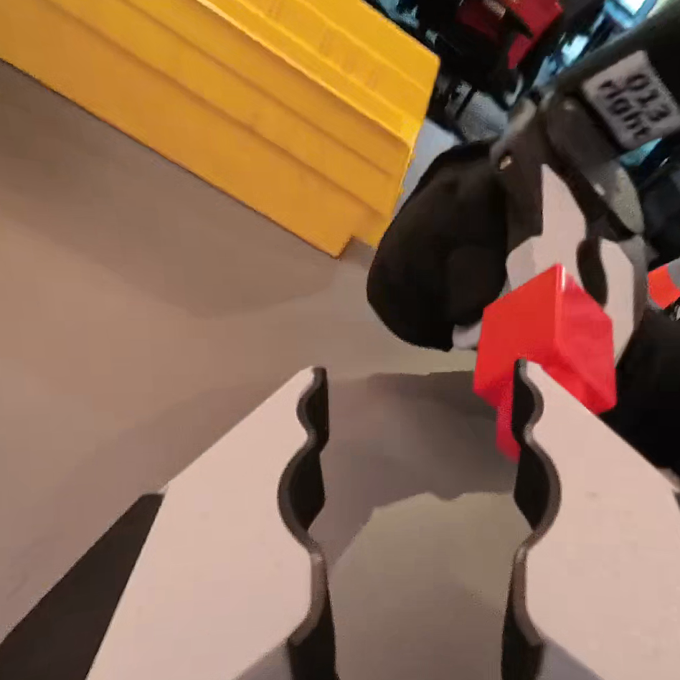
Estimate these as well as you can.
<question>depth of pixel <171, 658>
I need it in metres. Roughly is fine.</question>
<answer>About 0.07 m</answer>
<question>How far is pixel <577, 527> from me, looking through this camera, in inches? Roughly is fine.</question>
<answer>About 3 in</answer>
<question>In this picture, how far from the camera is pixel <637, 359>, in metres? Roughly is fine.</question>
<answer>About 0.41 m</answer>
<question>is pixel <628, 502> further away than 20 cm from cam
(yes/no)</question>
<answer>No</answer>
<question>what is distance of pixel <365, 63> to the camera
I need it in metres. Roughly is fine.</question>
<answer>About 0.54 m</answer>
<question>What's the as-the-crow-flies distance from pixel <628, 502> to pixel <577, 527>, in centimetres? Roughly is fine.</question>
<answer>About 1 cm</answer>
